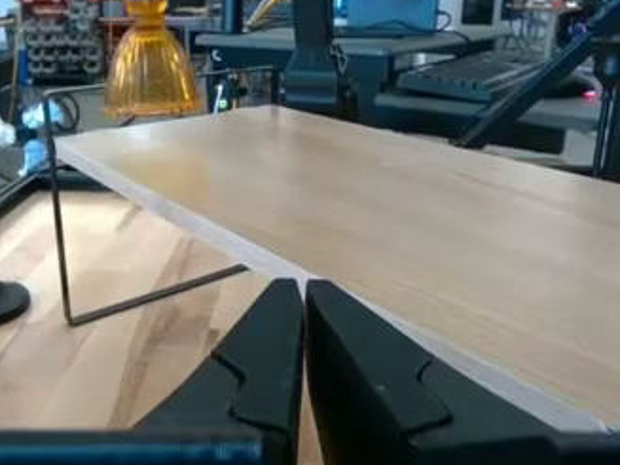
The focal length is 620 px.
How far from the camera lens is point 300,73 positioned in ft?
2.34

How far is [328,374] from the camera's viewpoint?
0.09 m

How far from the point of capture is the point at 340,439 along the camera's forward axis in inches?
3.32

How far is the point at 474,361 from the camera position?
19.0 cm

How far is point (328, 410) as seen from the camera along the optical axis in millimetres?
89

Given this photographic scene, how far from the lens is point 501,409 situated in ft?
0.22

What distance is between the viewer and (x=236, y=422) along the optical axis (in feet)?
0.20
